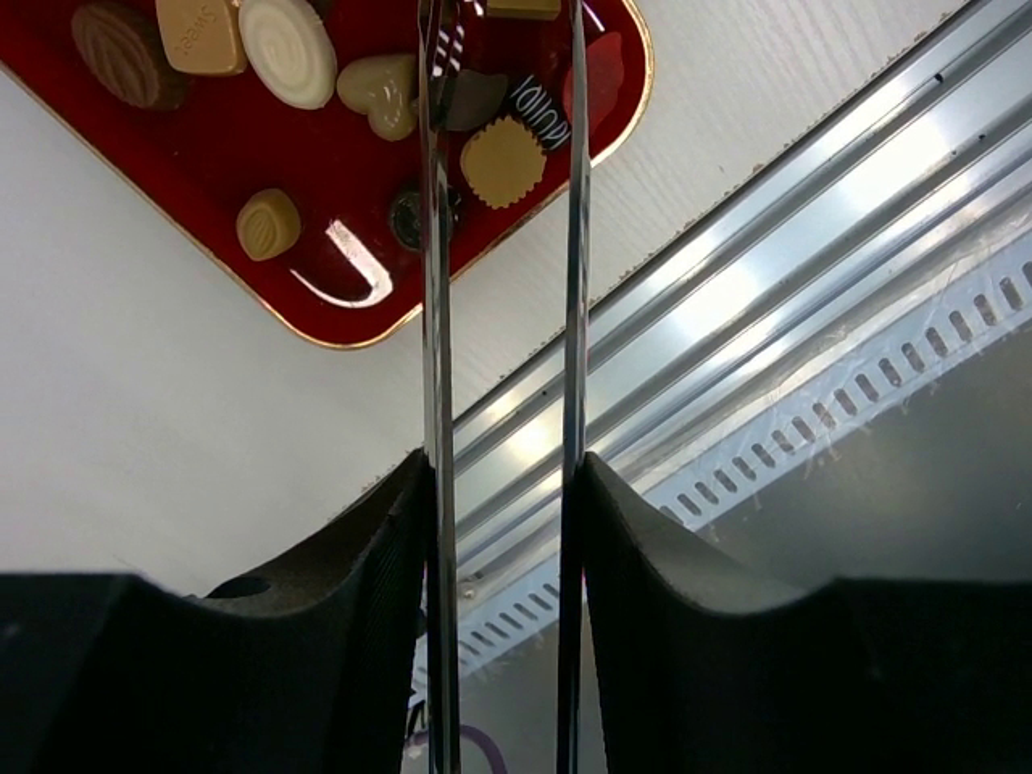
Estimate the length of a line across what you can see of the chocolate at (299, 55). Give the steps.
True span: about 2.8 cm
Edges: (247, 55), (334, 55)
Apparent span = 334 - 247 = 87 px
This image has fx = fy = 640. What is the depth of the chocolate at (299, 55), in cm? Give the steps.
Depth = focal length * true span / apparent span = 640 * 2.8 / 87 = 20.6 cm
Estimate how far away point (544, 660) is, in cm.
37.5
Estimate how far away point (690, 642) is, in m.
0.06
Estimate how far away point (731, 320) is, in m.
0.27
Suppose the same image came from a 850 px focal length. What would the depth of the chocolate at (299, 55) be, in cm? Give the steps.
Depth = focal length * true span / apparent span = 850 * 2.8 / 87 = 27.4 cm
